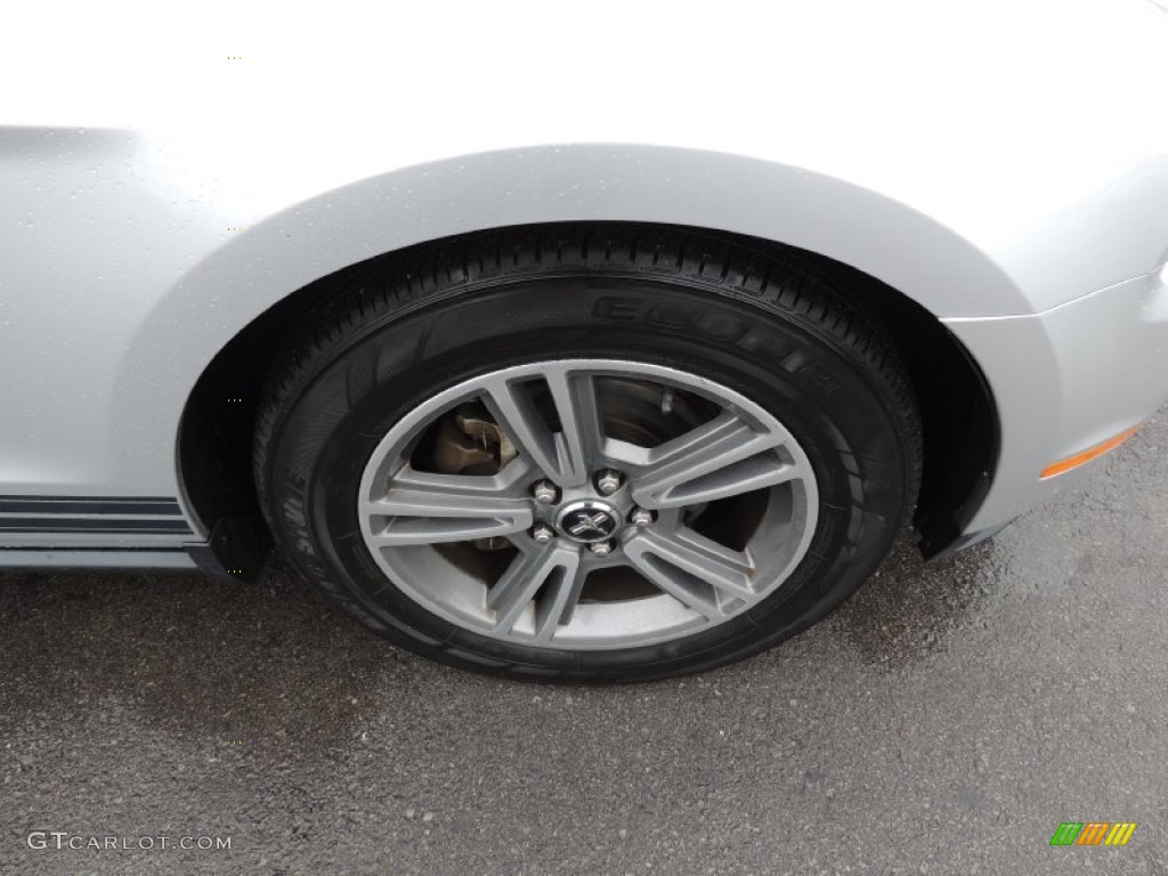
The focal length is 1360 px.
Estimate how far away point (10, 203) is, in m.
1.178
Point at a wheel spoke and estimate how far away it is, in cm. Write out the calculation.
Position in the image: (445, 509)
Endpoints: (362, 512), (529, 505)
Size in the image = √((529 − 362)² + (512 − 505)²) = 167 px
True size ≈ 17.8 cm
Depth = focal length × true size ÷ size in the image = 1360 × 17.8 ÷ 167 = 145.0 cm
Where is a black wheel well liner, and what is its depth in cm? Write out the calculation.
Position in the image: (902, 315)
Endpoints: (189, 397), (989, 397)
Size in the image = 989 − 189 = 800 px
True size ≈ 84.5 cm
Depth = focal length × true size ÷ size in the image = 1360 × 84.5 ÷ 800 = 143.7 cm
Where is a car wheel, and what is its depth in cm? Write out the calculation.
Position in the image: (587, 449)
Endpoints: (256, 454), (919, 440)
Size in the image = √((919 − 256)² + (454 − 440)²) = 663 px
True size ≈ 68.0 cm
Depth = focal length × true size ÷ size in the image = 1360 × 68.0 ÷ 663 = 139.5 cm
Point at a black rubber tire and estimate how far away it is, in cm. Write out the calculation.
Position in the image: (586, 317)
Endpoints: (259, 415), (914, 400)
Size in the image = √((914 − 259)² + (415 − 400)²) = 655 px
True size ≈ 62.1 cm
Depth = focal length × true size ÷ size in the image = 1360 × 62.1 ÷ 655 = 128.9 cm
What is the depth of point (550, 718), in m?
1.637
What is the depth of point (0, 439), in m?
1.344
